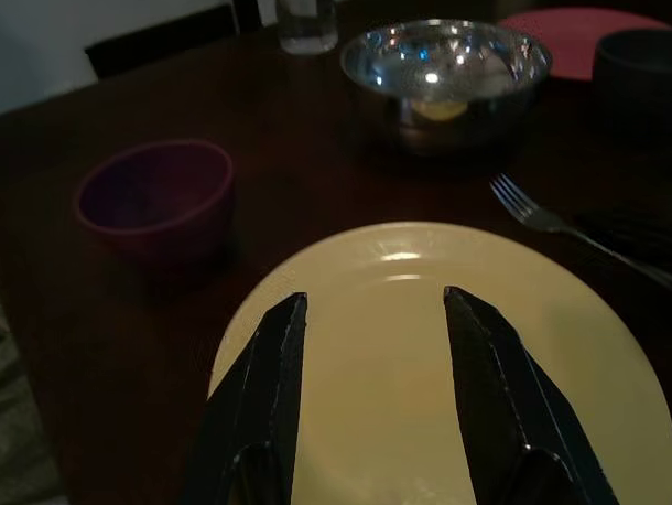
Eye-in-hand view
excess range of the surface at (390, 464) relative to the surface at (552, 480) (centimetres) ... 13.5
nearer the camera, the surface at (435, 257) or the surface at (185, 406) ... surface at (185, 406)
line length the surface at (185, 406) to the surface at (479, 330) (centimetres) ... 19.7
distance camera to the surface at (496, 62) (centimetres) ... 38.3
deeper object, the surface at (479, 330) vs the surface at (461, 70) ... surface at (461, 70)
